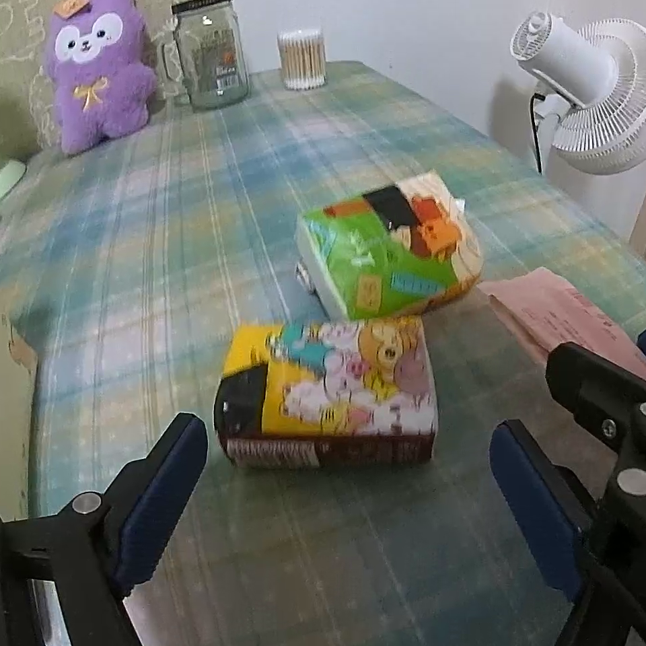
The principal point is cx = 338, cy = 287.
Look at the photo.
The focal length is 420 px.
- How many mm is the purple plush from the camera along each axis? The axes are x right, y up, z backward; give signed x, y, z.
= -283, 268, -360
